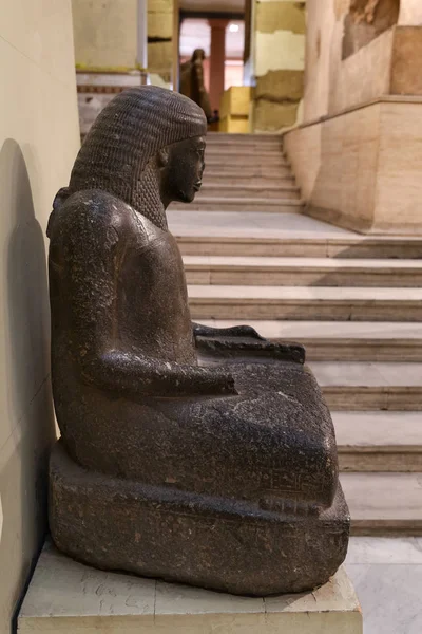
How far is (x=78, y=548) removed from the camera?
1.65 meters

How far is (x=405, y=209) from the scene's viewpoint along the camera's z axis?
480 centimetres

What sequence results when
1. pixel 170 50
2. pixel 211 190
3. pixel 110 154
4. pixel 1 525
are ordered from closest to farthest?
pixel 1 525
pixel 110 154
pixel 211 190
pixel 170 50

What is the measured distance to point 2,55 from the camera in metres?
1.53

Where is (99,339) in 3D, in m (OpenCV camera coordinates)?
(-0.28, 0.06, 1.50)

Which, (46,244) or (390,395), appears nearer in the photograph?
(46,244)

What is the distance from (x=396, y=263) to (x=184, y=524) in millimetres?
3369

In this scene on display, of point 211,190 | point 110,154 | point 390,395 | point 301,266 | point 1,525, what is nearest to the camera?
point 1,525

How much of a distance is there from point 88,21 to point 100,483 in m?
6.00

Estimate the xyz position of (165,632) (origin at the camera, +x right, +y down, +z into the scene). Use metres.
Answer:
(-0.12, 0.83, 1.54)

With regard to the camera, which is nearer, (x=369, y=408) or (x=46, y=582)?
(x=46, y=582)

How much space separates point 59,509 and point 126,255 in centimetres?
73

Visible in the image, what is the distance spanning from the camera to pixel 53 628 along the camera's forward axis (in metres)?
1.52

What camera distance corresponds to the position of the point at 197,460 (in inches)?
60.8

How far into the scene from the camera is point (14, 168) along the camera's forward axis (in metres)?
1.63

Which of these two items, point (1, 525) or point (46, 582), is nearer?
point (1, 525)

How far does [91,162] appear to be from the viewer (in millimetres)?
1598

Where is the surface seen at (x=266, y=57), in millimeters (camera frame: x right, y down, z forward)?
(1043, -4875, 11055)

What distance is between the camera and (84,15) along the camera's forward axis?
246 inches

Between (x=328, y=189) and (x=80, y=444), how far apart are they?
5.09m

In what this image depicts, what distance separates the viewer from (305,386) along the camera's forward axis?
180 centimetres

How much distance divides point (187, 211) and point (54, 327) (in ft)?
17.1

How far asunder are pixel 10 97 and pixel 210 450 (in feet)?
3.57
